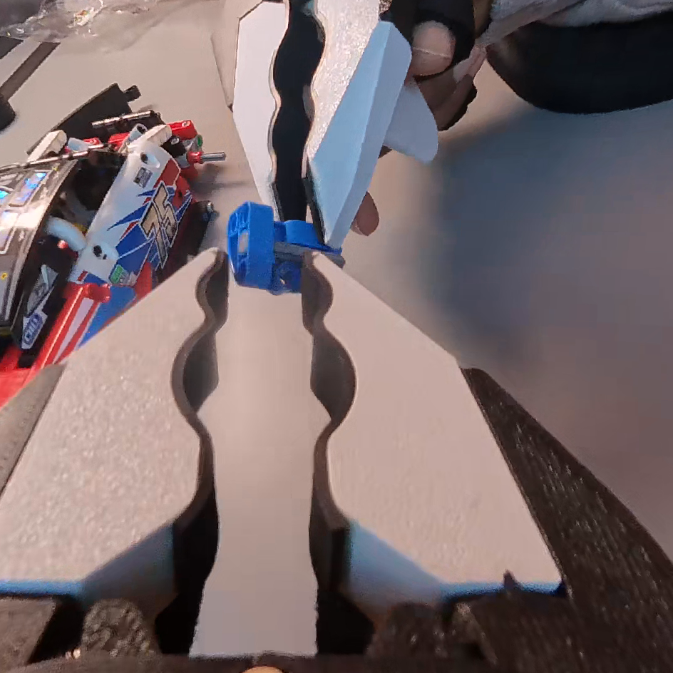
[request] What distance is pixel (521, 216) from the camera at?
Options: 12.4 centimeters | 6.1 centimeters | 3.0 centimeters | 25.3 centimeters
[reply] 25.3 centimeters
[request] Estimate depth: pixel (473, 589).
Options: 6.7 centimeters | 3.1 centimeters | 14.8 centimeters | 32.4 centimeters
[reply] 6.7 centimeters
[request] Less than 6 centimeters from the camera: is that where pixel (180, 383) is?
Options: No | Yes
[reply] No
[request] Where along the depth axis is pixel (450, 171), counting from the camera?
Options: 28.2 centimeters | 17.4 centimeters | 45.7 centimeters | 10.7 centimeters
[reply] 28.2 centimeters
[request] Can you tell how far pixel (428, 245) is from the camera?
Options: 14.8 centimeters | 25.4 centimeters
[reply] 25.4 centimeters
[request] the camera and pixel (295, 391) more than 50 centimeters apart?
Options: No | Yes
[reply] No
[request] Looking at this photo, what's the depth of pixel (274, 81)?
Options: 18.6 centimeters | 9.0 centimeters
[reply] 18.6 centimeters
